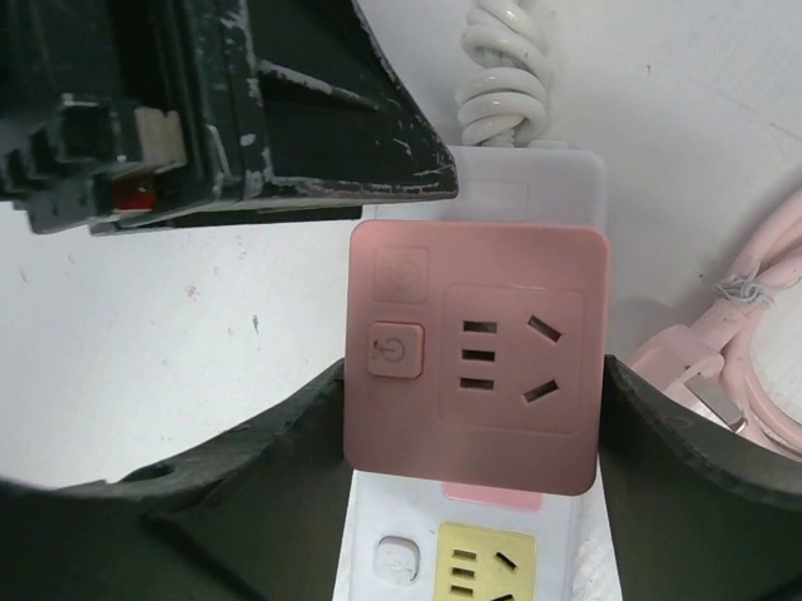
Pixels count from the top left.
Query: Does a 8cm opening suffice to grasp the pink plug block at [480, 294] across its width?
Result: yes
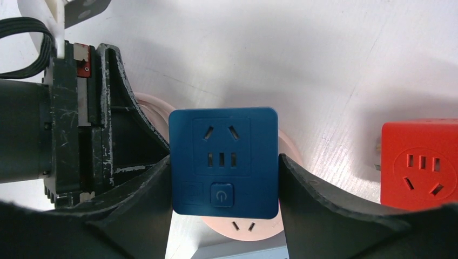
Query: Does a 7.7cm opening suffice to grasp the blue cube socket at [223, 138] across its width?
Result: yes
